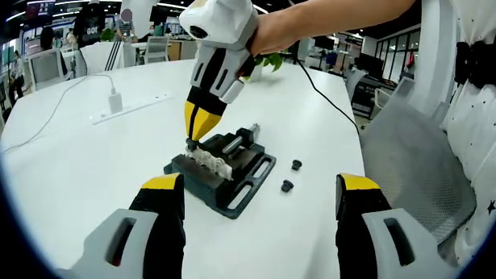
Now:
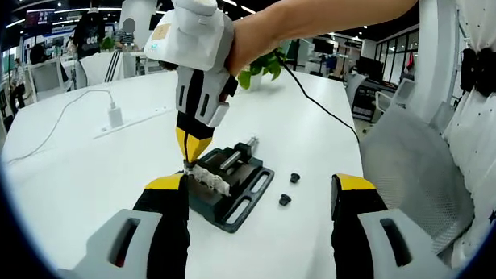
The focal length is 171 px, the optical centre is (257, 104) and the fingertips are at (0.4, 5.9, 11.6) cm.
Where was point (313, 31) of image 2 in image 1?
[327, 27]
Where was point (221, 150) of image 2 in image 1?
[222, 136]
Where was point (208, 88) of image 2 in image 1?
[228, 64]
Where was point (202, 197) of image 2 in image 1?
[203, 180]
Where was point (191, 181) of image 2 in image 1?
[192, 164]
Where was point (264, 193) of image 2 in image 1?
[266, 180]
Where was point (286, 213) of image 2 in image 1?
[288, 200]
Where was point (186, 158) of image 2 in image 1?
[190, 136]
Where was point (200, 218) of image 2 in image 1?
[200, 203]
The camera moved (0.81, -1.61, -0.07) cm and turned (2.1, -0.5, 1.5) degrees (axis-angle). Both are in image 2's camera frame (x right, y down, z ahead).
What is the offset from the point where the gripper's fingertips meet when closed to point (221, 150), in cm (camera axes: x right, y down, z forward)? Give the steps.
In image 1: (222, 136)
Lens distortion: small
Corrected for the turn = (222, 136) rotated by (-2.1, 0.5, -1.5) degrees = (224, 143)
Disparity in y = 143 - 150 = -7 px, too small to triangulate
Depth ~ 34.4 cm
Right of the camera ~ -7.5 cm
Down from the camera ~ 9.6 cm
From the fingertips = (right, down, depth) - fingertips = (-7.5, 9.6, 34.4) - (0.4, 5.9, 11.6) = (-7.9, 3.7, 22.8) cm
Is that point where the fingertips would close? no
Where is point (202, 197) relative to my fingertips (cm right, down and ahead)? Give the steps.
In image 1: (203, 180)
Lens distortion: too large to triangulate
Depth ~ 18.2 cm
Right of the camera ~ -6.9 cm
Down from the camera ~ 11.6 cm
From the fingertips = (right, down, depth) - fingertips = (-6.9, 11.6, 18.2) - (0.4, 5.9, 11.6) = (-7.3, 5.7, 6.6) cm
Is that point where the fingertips would close? no
